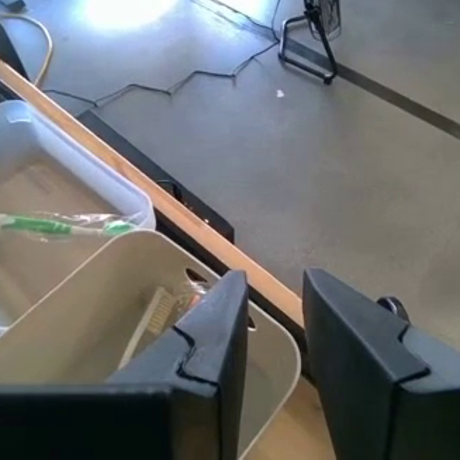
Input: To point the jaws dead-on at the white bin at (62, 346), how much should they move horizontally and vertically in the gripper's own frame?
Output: left 0.123 m; down 0.130 m
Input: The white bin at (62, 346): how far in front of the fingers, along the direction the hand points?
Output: 0.143 m
